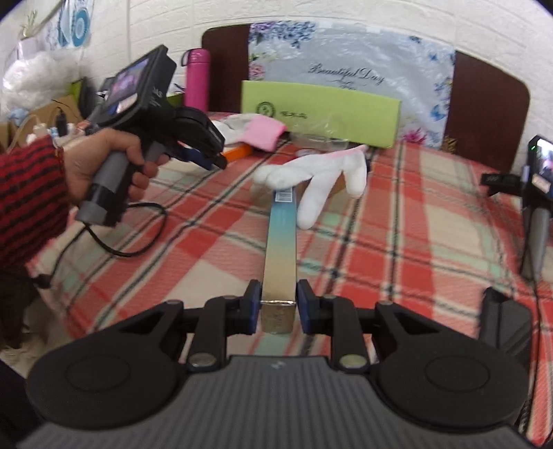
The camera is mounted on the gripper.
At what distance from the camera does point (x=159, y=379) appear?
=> 4.6 centimeters
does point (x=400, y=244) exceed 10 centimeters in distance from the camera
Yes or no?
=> yes
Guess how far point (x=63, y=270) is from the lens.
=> 20.0 centimeters
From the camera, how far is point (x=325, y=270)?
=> 21.8 centimeters
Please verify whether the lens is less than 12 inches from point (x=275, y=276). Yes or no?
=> yes
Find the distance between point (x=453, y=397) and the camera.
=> 3.5 centimeters
